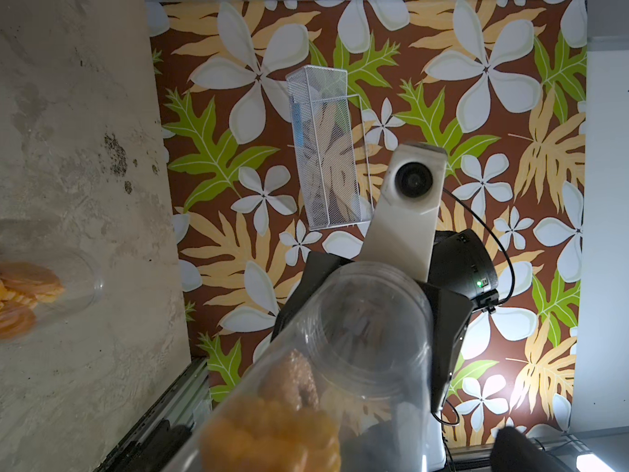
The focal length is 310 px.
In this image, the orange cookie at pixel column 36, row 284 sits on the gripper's left.
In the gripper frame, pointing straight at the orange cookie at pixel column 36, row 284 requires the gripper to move down.
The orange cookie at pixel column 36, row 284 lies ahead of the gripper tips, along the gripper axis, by 0.168m.
